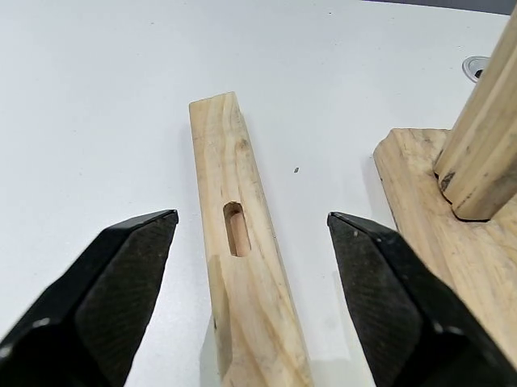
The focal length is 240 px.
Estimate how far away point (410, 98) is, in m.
0.22
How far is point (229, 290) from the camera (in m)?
0.12
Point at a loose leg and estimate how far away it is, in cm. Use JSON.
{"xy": [241, 306], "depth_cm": 11.4}
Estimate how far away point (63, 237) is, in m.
0.15
